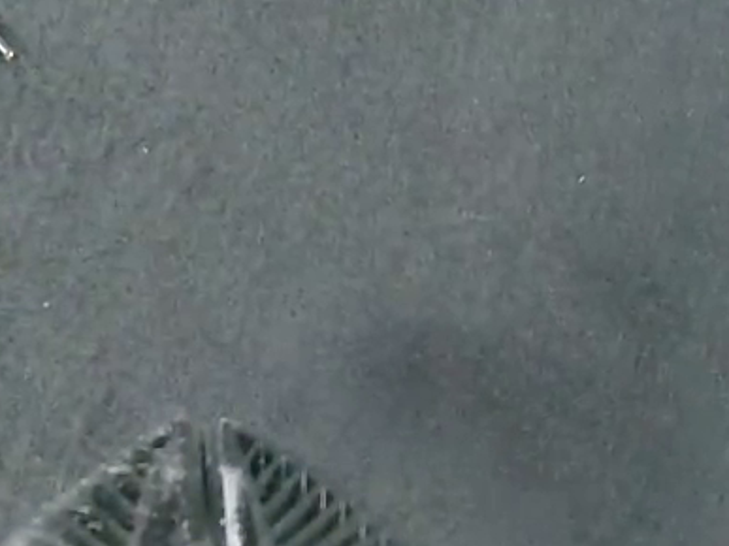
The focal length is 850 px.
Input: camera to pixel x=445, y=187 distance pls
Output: about 22.2 cm
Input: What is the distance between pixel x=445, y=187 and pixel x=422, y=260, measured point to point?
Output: about 1.9 cm
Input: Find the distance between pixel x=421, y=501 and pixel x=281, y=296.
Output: about 6.5 cm
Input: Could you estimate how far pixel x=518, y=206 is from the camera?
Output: about 22.9 cm
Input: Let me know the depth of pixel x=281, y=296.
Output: about 20.9 cm
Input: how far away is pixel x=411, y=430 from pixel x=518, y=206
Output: about 6.4 cm
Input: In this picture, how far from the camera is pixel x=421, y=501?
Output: about 22.1 cm
